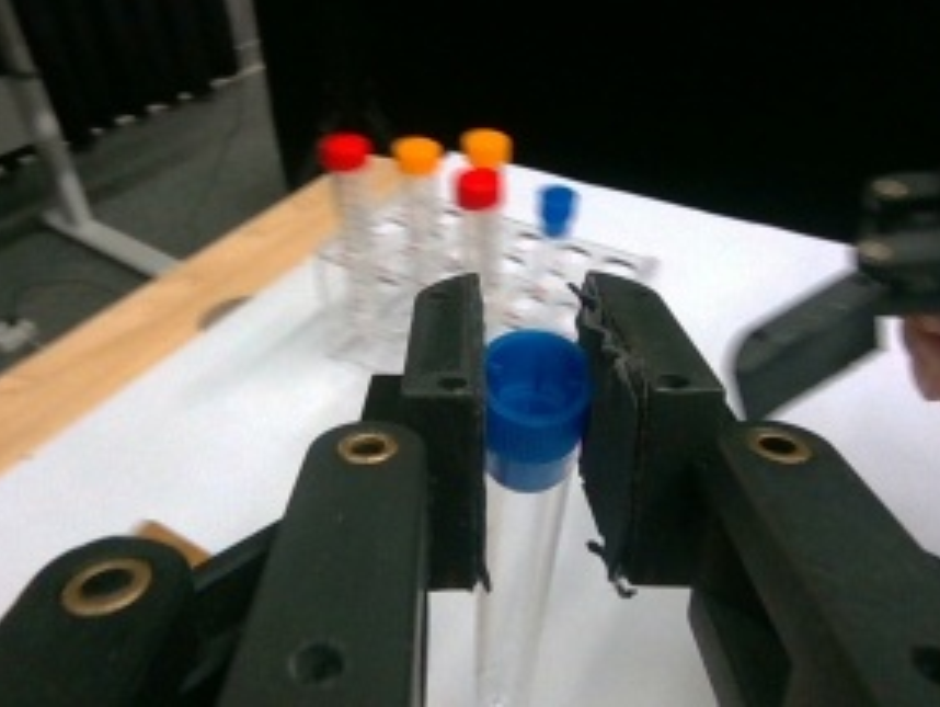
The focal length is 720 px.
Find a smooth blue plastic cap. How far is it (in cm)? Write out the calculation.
Position in the image: (537, 373)
Edges: (539, 333), (539, 491)
Apparent size = 491 − 333 = 158 px
True size ≈ 2.0 cm
Depth = focal length × true size / apparent size = 720 × 2.0 / 158 = 9.1 cm
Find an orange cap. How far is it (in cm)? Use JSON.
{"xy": [419, 152], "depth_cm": 33.7}
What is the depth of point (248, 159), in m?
2.07
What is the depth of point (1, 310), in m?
1.50
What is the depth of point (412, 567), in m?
0.05
